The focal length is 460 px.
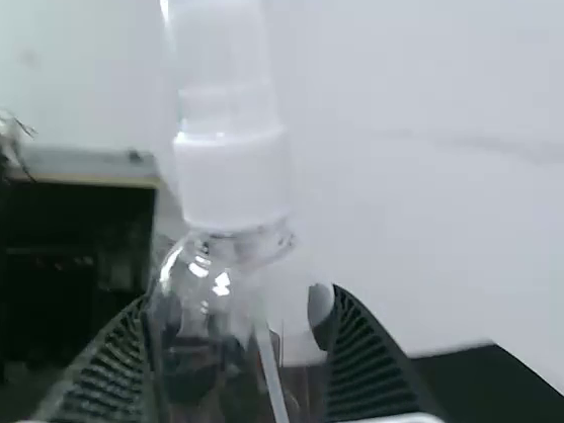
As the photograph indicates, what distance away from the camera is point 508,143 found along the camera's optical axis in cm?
47.5

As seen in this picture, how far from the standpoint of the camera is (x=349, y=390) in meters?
0.092

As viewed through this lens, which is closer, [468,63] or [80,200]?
[468,63]

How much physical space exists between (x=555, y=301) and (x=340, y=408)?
0.435m

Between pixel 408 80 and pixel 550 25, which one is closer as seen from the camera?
pixel 550 25

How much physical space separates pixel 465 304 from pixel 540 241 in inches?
4.74

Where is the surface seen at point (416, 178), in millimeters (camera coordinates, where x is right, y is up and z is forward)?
(171, 42, 590)

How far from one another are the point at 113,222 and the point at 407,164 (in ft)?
4.409

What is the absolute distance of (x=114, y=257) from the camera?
172.4 centimetres

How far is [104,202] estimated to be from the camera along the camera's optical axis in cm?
165.1

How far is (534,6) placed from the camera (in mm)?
436

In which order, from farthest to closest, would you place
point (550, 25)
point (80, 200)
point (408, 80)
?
point (80, 200) > point (408, 80) > point (550, 25)

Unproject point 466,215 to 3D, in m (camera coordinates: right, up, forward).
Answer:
(0.209, -0.004, 0.529)

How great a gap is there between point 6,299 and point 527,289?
1.531 metres

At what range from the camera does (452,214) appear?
21.52 inches

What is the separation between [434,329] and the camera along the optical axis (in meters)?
0.581

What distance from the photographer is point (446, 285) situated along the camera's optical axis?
0.564 m

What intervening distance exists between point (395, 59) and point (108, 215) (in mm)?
1339

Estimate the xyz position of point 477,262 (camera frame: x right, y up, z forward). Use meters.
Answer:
(0.218, -0.057, 0.522)

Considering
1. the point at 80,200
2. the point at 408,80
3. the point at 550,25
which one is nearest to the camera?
the point at 550,25

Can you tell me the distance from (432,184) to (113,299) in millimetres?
1486

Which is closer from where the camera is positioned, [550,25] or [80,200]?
[550,25]

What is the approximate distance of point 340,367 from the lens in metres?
0.097
